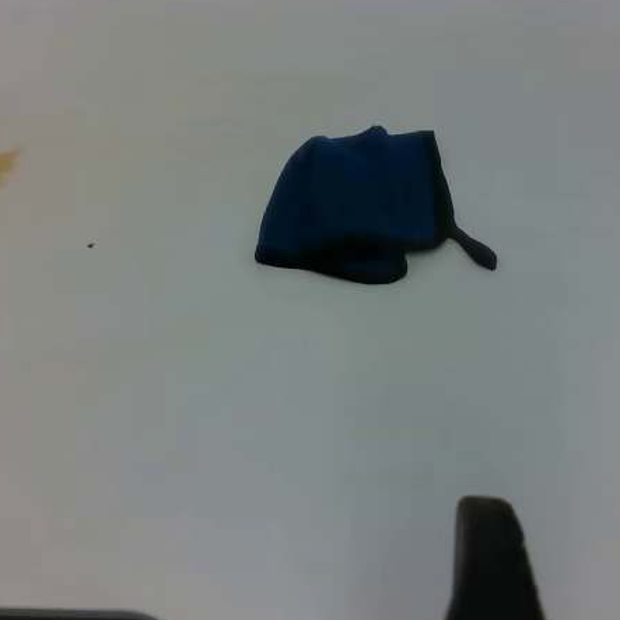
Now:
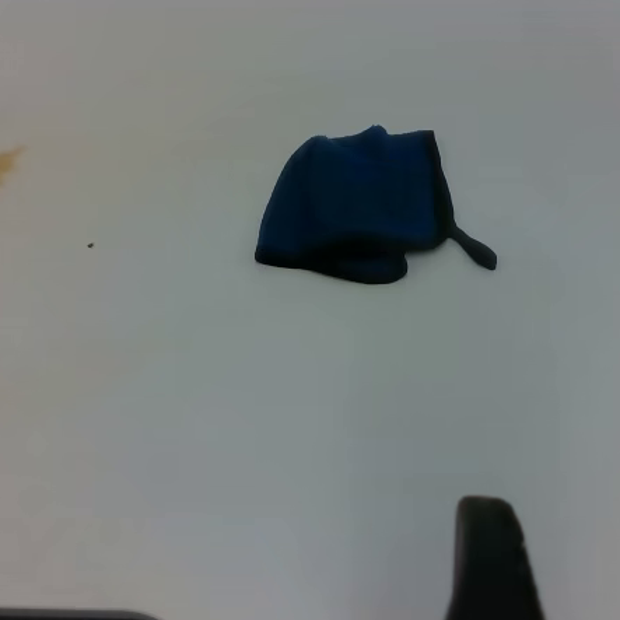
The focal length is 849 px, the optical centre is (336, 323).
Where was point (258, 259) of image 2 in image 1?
[257, 259]
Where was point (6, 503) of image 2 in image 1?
[5, 503]
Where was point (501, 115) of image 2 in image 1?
[501, 115]
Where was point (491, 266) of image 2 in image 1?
[492, 266]
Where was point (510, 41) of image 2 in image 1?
[509, 41]
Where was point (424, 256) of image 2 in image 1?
[424, 256]
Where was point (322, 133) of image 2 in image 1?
[322, 134]
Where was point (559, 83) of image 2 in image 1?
[558, 83]
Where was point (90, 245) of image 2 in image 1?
[89, 245]
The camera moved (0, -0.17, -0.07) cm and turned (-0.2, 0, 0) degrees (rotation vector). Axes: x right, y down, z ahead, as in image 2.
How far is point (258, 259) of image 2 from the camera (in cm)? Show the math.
Match in image 1: (257, 259)
Lens distortion: small
Corrected for the turn = (257, 259) rotated by (0.2, 0, 0) degrees = (257, 256)
Disparity in y = 256 - 259 = -3 px, too small to triangulate
Estimated depth ≈ 58.3 cm
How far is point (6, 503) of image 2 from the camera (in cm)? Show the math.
Match in image 1: (5, 503)
Lens distortion: small
Corrected for the turn = (5, 503) rotated by (0.2, 0, 0) degrees = (5, 500)
Disparity in y = 500 - 503 = -3 px, too small to triangulate
Estimated depth ≈ 49.3 cm
